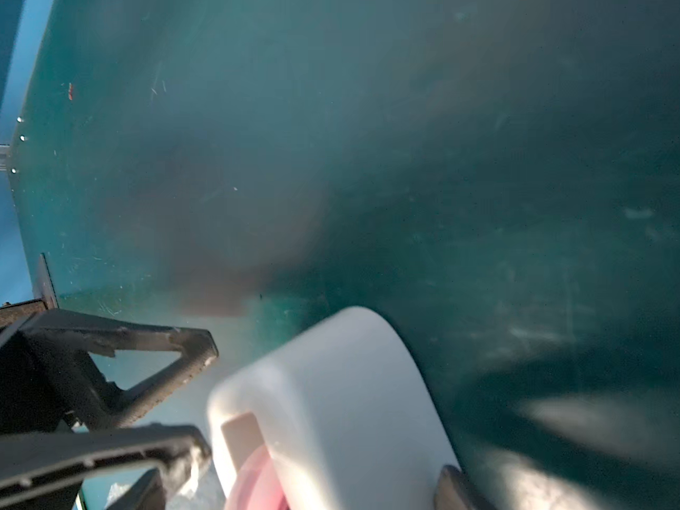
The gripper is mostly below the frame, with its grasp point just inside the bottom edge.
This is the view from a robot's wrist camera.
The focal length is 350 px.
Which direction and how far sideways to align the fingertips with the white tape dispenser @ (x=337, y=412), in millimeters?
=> Right 12 millimeters
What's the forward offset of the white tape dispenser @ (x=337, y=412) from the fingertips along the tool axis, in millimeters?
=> 7 millimeters
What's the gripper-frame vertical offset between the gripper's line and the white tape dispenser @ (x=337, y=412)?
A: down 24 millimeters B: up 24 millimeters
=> B: up 24 millimeters
